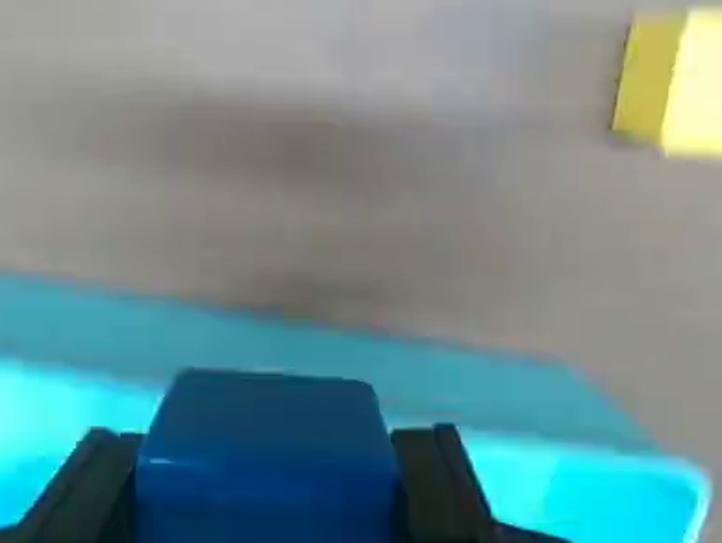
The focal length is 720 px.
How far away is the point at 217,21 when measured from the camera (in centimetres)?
29.7

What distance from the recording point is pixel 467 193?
329mm

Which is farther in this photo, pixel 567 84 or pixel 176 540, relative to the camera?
pixel 567 84

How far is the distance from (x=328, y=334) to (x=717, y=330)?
0.189m

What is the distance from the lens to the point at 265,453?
12.4 cm

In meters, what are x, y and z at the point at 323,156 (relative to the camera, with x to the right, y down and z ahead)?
(-0.017, -0.052, 0.319)

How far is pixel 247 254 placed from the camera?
0.331 metres

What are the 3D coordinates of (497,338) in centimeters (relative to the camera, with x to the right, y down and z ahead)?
(6.5, 3.2, 35.2)

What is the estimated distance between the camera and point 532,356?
1.171 ft

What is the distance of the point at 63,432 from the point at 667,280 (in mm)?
302

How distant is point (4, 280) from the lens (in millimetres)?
322

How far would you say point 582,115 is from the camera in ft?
1.055

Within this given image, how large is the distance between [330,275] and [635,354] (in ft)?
0.509

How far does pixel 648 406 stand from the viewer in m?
0.370

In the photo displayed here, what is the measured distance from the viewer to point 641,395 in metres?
0.368

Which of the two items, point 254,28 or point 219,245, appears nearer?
point 254,28

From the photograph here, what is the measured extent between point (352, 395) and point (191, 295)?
0.201m

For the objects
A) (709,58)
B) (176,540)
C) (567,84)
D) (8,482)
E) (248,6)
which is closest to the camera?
(176,540)

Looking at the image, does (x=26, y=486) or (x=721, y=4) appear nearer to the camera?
(x=721, y=4)

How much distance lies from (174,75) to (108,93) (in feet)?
0.101

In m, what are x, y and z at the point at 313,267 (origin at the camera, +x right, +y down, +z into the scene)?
(-0.022, -0.002, 0.335)

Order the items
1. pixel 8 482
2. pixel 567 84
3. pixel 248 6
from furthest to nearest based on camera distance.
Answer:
pixel 8 482
pixel 567 84
pixel 248 6

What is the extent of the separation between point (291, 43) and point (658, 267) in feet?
0.657
